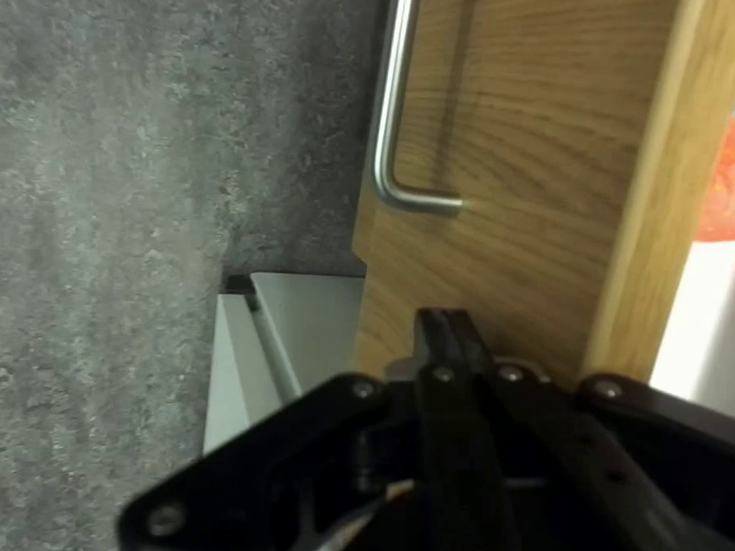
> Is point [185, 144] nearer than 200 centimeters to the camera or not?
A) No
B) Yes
B) Yes
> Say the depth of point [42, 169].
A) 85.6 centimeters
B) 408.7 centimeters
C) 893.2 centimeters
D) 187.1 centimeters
A) 85.6 centimeters
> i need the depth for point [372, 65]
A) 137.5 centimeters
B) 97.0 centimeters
B) 97.0 centimeters
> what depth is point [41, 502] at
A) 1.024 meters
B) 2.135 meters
A) 1.024 meters
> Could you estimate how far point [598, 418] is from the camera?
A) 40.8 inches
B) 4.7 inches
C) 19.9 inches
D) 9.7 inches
B) 4.7 inches
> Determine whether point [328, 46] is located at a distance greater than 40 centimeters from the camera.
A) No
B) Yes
B) Yes
